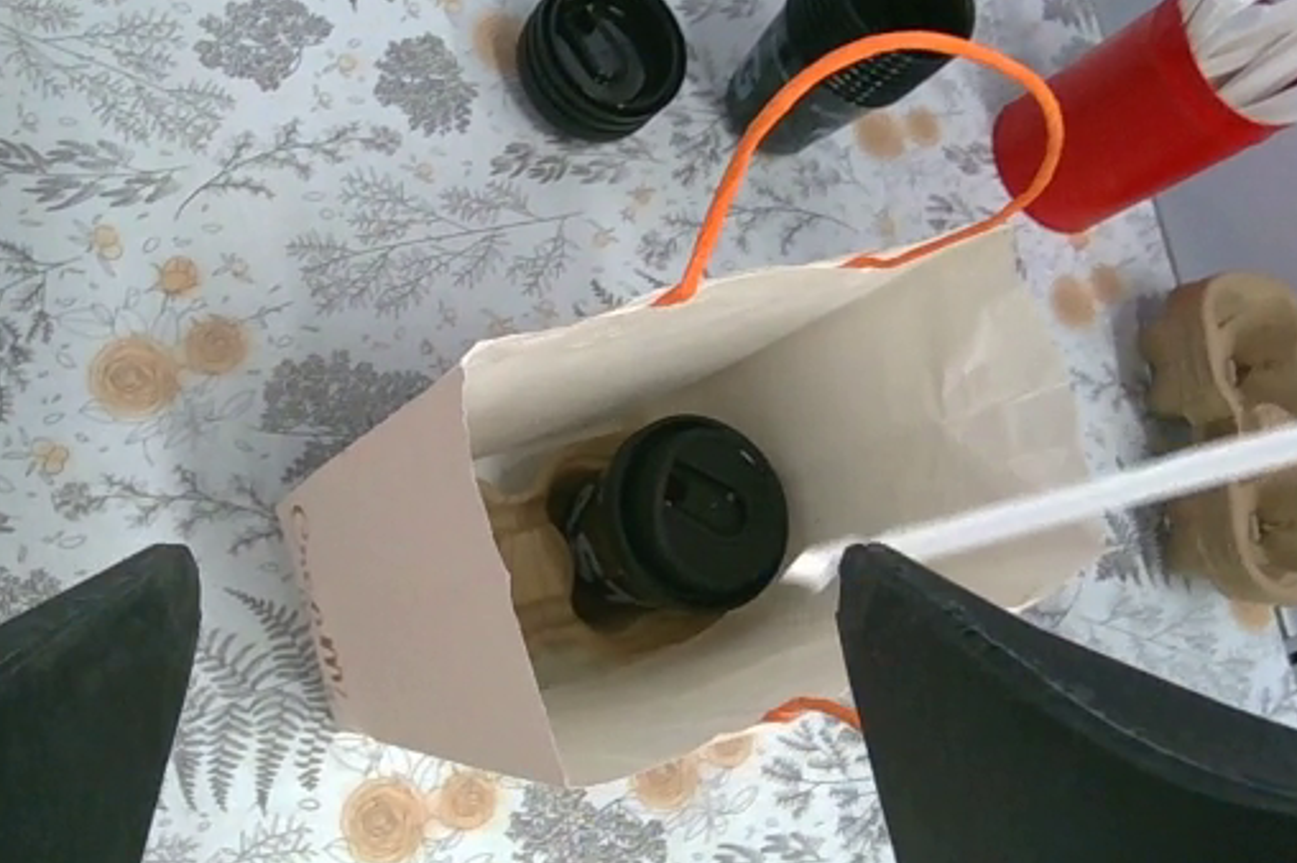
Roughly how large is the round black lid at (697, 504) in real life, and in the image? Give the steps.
Actual span: about 8.6 cm
Edge pixels: (653, 423), (749, 598)
Span in the image = sqrt((749 - 653)^2 + (598 - 423)^2) = 200 px
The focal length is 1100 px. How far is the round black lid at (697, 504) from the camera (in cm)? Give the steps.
Distance from the camera = focal length * actual span / span in the image = 1100 * 8.6 / 200 = 47.3 cm
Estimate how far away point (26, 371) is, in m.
0.500
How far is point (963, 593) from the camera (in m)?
0.119
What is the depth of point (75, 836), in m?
0.109
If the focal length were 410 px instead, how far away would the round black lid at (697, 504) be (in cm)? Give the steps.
Distance from the camera = focal length * actual span / span in the image = 410 * 8.6 / 200 = 17.6 cm
